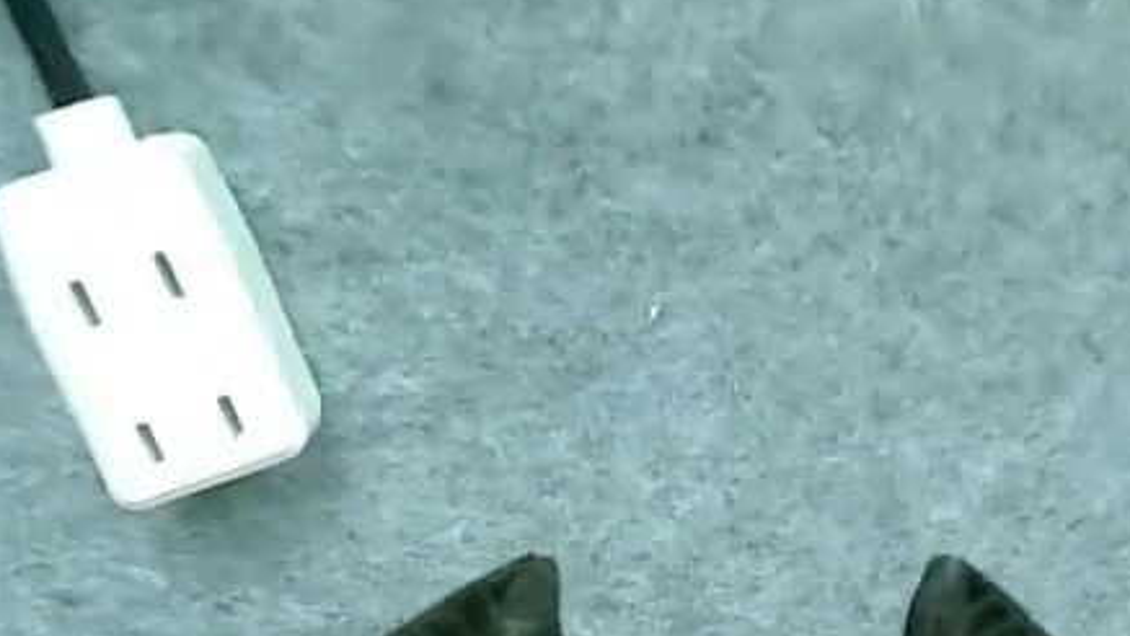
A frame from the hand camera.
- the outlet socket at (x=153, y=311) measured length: 6 cm
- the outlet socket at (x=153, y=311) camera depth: 16 cm
